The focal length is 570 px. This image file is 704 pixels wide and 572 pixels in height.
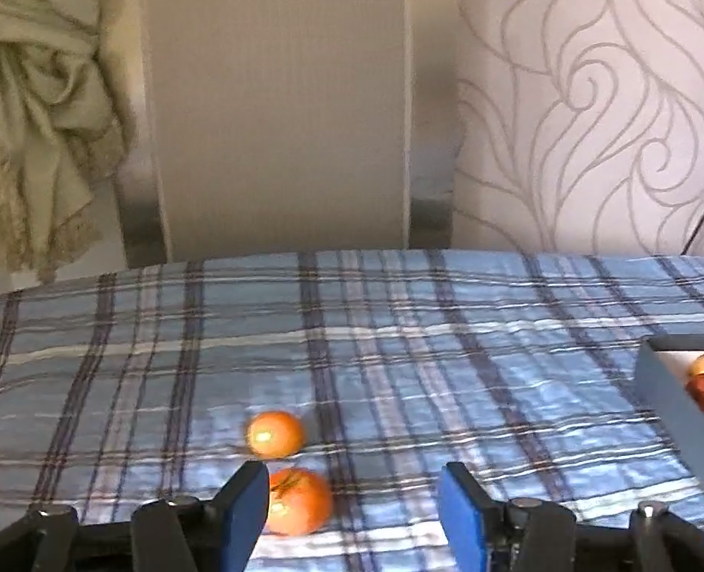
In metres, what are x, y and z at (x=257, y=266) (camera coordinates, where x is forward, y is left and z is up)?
(0.538, 0.088, 0.019)

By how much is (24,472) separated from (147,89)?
0.425m

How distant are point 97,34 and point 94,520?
0.480m

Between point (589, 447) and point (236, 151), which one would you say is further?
point (236, 151)

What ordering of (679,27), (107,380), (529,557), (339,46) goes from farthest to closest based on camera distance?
1. (679,27)
2. (339,46)
3. (107,380)
4. (529,557)

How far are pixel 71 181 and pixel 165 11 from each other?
0.207m

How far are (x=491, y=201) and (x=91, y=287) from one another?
0.495 metres

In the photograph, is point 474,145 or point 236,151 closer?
point 236,151

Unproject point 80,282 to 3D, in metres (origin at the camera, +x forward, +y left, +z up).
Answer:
(0.517, 0.263, 0.008)

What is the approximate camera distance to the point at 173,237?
65.7 centimetres

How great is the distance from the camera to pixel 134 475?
13.03 inches

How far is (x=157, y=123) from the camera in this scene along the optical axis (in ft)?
1.971

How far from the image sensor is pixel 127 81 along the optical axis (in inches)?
22.43

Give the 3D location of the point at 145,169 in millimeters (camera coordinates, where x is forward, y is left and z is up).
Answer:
(613, 231, 135)

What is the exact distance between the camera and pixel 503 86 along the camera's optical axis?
2.190 ft

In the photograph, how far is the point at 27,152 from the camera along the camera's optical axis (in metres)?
0.474

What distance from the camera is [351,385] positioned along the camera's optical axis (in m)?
0.421

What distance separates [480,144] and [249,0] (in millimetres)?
329

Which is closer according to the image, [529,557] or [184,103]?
[529,557]

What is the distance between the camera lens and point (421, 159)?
0.640 metres

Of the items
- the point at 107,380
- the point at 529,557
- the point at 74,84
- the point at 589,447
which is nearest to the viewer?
the point at 529,557

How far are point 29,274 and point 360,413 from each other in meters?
0.406

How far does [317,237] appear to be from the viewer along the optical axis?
673 millimetres
